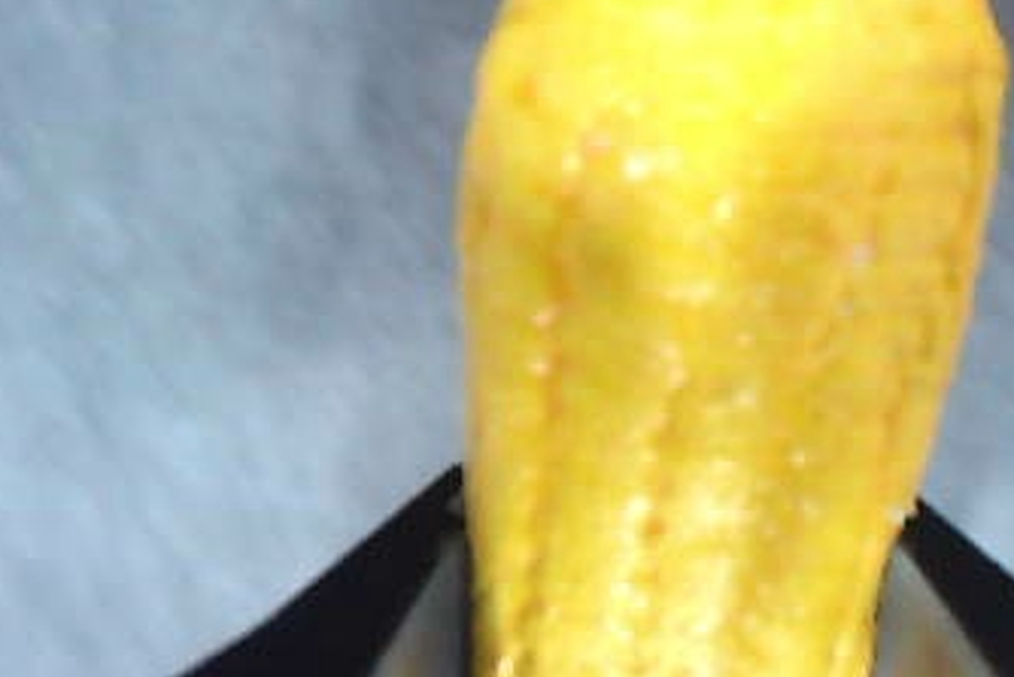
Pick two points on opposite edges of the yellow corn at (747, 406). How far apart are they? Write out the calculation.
Physical span ≈ 3.6 cm
Endpoints: (469, 368), (933, 432)
Span in the image = √((933 − 469)² + (432 − 368)²) = 468 px
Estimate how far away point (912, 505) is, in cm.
11.0
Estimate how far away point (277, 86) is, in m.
0.139
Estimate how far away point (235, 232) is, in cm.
14.3
